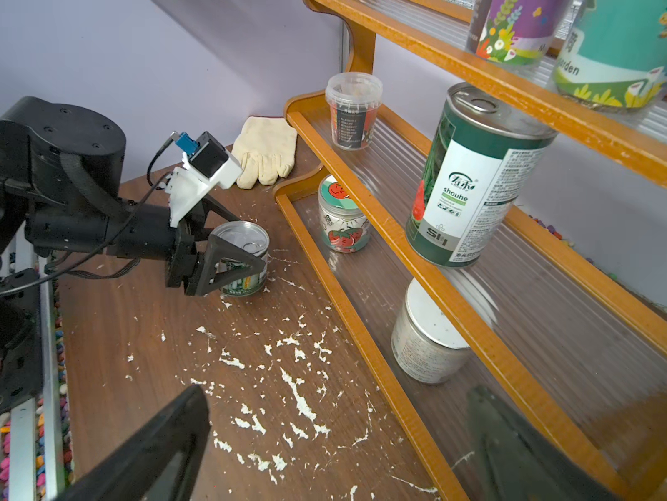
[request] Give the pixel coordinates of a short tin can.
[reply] (245, 236)
